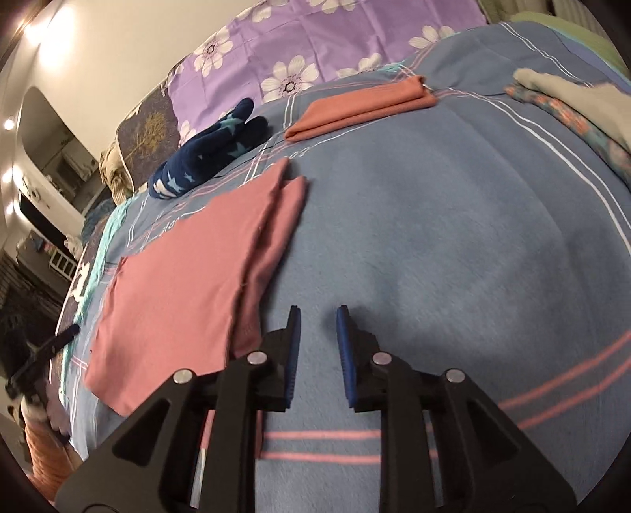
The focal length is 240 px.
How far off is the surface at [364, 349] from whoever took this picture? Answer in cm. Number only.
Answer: 9.0
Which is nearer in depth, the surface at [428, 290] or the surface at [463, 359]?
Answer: surface at [463, 359]
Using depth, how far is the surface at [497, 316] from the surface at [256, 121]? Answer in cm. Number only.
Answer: 50.7
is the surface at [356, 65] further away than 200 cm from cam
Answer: no
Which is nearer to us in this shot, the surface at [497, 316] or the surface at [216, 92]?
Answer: surface at [497, 316]
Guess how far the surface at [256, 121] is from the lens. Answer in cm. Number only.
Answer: 44.2
